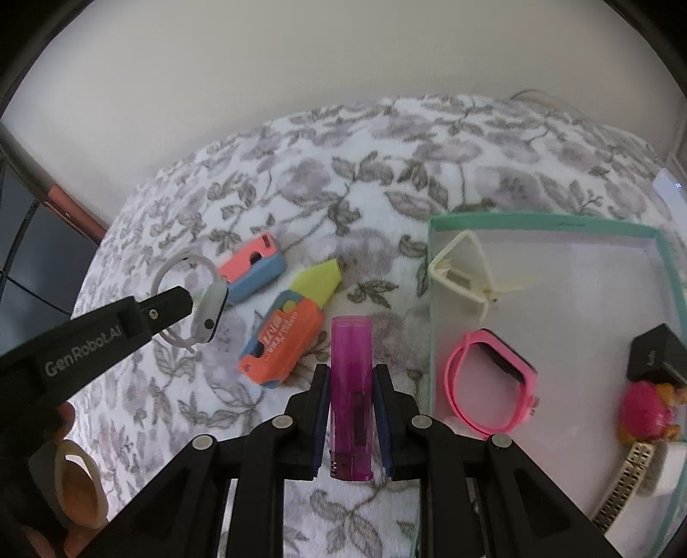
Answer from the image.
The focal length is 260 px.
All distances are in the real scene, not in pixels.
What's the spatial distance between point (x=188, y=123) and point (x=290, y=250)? 50.4 centimetres
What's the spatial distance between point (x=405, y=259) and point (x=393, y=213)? 4.7 centimetres
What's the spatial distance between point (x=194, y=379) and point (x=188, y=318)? 6.7 centimetres
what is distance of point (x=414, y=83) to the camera 28.6 centimetres
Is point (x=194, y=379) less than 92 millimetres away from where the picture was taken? No
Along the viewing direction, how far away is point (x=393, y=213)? 21.2 centimetres
